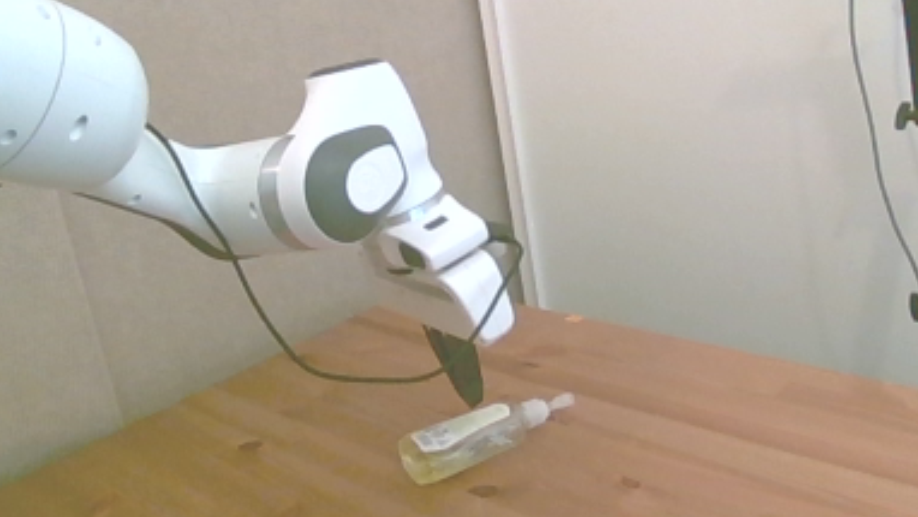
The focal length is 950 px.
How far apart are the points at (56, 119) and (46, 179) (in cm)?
5.0
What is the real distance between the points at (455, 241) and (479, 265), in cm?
3.0
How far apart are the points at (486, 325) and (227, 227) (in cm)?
22.4
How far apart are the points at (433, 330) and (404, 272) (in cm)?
8.1
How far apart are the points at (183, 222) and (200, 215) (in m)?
0.014
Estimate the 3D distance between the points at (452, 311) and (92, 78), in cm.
37.6
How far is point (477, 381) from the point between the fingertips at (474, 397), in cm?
2.4
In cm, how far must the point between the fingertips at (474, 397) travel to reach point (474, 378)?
2.7
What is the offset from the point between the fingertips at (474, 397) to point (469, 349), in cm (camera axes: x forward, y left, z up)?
-3.0, 0.2, 5.2
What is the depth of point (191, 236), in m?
0.773
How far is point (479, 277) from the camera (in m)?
0.802
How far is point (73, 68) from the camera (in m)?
0.529
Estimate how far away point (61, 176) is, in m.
0.557
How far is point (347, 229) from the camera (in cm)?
73.0
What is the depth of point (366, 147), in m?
0.738
